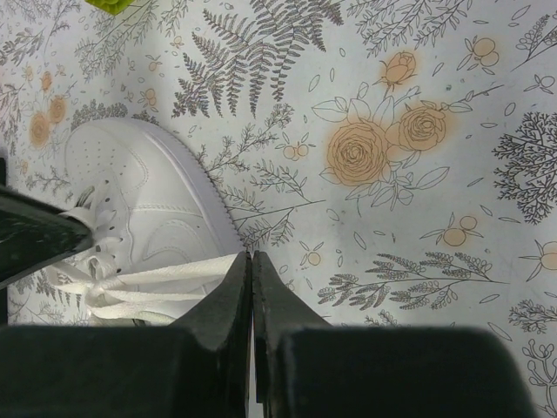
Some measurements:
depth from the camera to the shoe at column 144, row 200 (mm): 262
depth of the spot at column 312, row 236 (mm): 266
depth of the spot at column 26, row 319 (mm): 440
